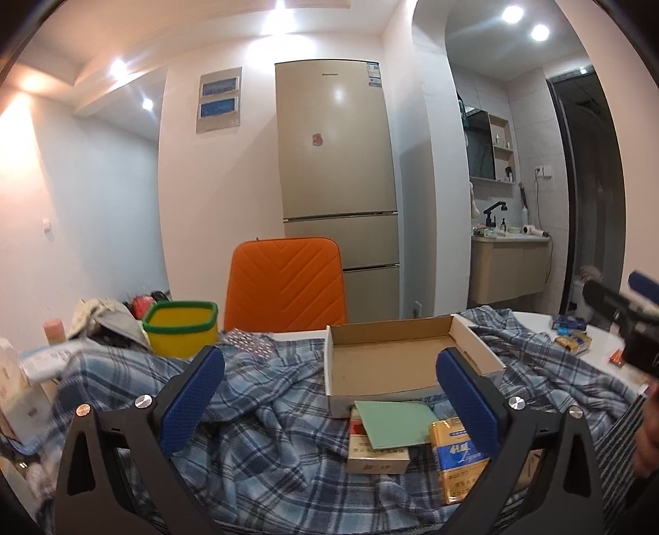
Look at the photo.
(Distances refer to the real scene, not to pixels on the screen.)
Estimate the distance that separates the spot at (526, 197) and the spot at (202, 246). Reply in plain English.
The Euclidean distance from the spot at (526, 197) to the spot at (202, 246) measures 257.6 centimeters.

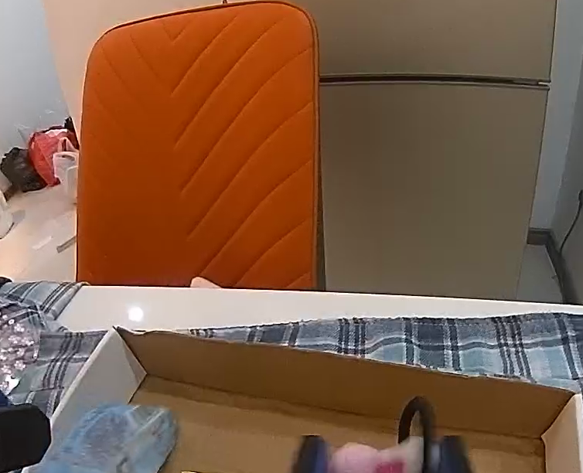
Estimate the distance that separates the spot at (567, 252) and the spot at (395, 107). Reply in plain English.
The Euclidean distance from the spot at (567, 252) to the spot at (395, 107) measures 80.3 centimeters.

